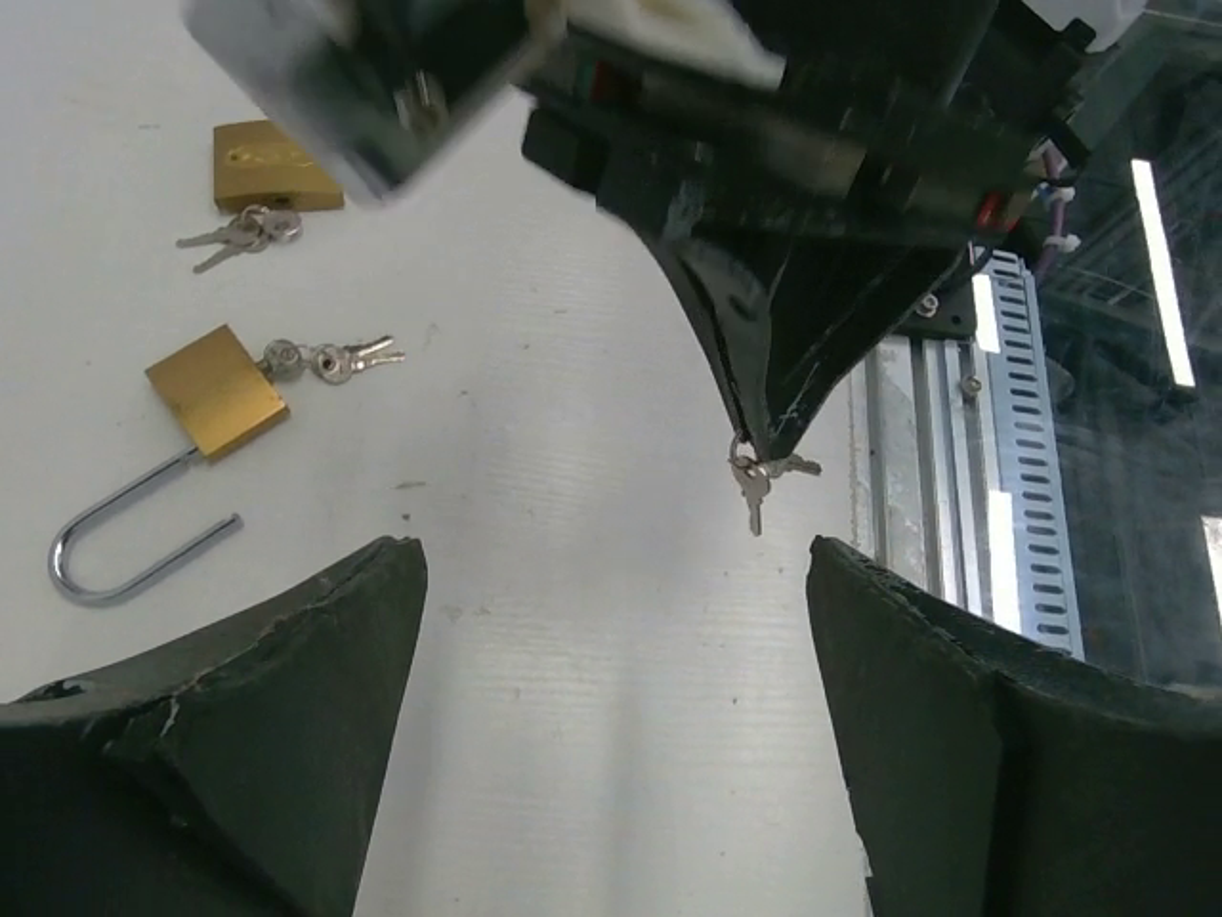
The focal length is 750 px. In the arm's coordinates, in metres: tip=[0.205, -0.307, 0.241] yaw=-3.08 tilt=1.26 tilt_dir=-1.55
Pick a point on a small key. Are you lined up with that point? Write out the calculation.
Small key: at (753, 478)
Spot straight below the gripper: (559, 675)
Error right in the picture ~ 0.052 m
Error up in the picture ~ 0.043 m
Picture right, in the arm's axes = (cos(yaw), sin(yaw)) = (cos(-3.08), sin(-3.08)) = (-0.998, -0.062)
Picture up, in the arm's axes = (-sin(yaw), cos(yaw)) = (0.062, -0.998)
Move = error right * picture right + error up * picture up = 0.052 * (-0.998, -0.062) + 0.043 * (0.062, -0.998) = (-0.049, -0.046) m
New position = tip + move = (0.205, -0.307) + (-0.049, -0.046) = (0.156, -0.353) m
Distance to move = sqrt((-0.049)**2 + (-0.046)**2) = 0.067 m
Lined up (within 0.02 m)? 0.067 >= 0.02, so no
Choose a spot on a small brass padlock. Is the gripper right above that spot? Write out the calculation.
Small brass padlock: at (260, 167)
Spot straight below the gripper: (559, 675)
Error right in the picture ~ -0.172 m
Error up in the picture ~ 0.261 m
Picture right, in the arm's axes = (cos(yaw), sin(yaw)) = (cos(-3.08), sin(-3.08)) = (-0.998, -0.062)
Picture up, in the arm's axes = (-sin(yaw), cos(yaw)) = (0.062, -0.998)
Move = error right * picture right + error up * picture up = -0.172 * (-0.998, -0.062) + 0.261 * (0.062, -0.998) = (0.188, -0.250) m
New position = tip + move = (0.205, -0.307) + (0.188, -0.250) = (0.393, -0.557) m
Distance to move = sqrt(0.188**2 + (-0.250)**2) = 0.313 m
Lined up (within 0.02 m)? 0.313 >= 0.02, so no
